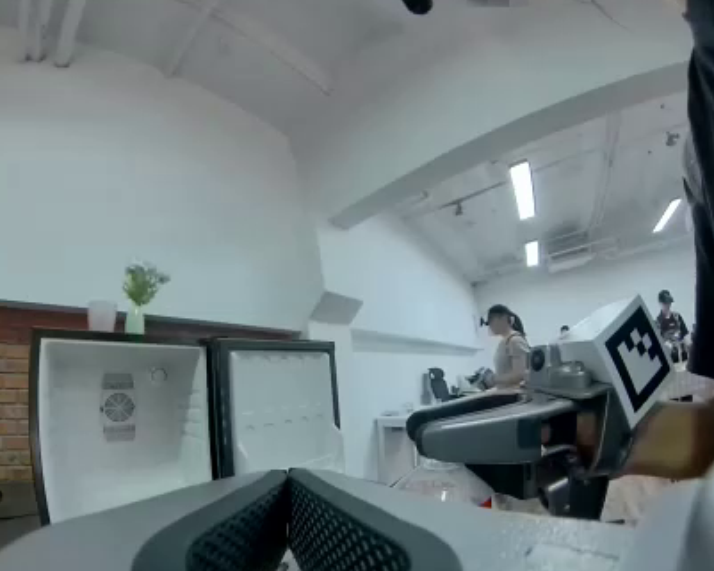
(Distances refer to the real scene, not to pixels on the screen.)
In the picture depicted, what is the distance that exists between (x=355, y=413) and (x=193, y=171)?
199.1 cm

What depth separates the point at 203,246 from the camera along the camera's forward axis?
1.221 m

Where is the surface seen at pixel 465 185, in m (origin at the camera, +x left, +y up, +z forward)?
(-1.298, 1.184, 3.195)

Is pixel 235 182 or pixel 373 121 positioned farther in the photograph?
pixel 373 121

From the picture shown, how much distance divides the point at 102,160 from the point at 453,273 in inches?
195.80

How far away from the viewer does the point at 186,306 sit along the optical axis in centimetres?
104.6

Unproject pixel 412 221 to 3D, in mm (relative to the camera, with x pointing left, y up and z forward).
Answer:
(-748, 862, 3716)

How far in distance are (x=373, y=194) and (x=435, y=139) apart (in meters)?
0.471

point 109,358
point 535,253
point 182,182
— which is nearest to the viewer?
point 109,358

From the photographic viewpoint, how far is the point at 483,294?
5.685m

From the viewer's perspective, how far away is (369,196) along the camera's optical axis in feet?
5.519

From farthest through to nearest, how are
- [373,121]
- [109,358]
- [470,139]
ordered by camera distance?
[373,121] > [470,139] > [109,358]

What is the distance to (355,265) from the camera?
1.911m

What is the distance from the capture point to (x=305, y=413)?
2.387 ft

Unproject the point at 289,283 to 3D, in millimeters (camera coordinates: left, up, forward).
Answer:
(411, 17, 1622)

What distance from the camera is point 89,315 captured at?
18.31 inches

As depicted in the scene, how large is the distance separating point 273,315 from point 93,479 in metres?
1.143

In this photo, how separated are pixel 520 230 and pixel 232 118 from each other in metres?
4.367

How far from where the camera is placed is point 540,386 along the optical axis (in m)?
0.192

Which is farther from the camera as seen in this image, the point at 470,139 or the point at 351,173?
the point at 351,173

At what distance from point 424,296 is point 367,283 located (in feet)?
4.315

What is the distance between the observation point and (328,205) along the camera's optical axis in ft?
5.989

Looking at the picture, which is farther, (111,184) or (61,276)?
(111,184)
